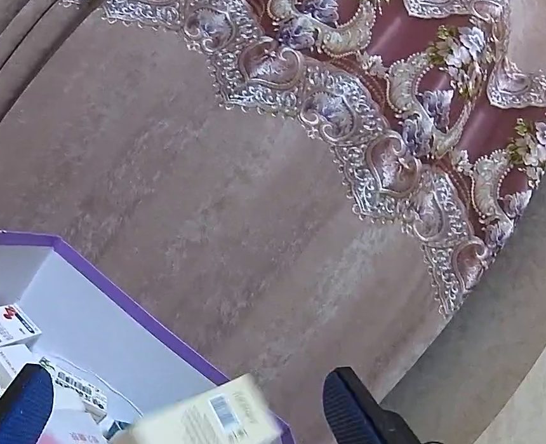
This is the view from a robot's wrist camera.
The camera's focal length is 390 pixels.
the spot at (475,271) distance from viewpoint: 639 mm
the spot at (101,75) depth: 566 mm
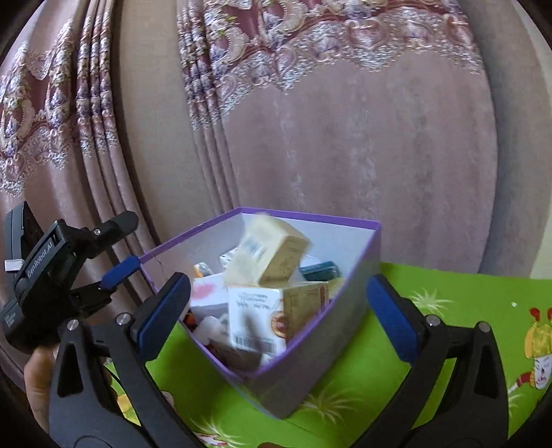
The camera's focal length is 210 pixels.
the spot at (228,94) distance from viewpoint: 640 mm
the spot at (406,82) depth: 343 mm
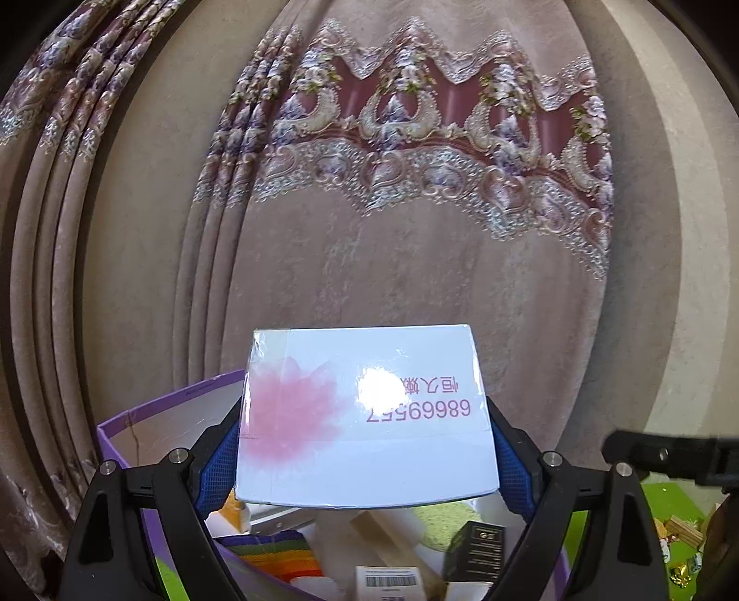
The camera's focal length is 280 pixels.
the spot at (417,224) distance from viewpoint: 561 mm
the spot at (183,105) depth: 456 mm
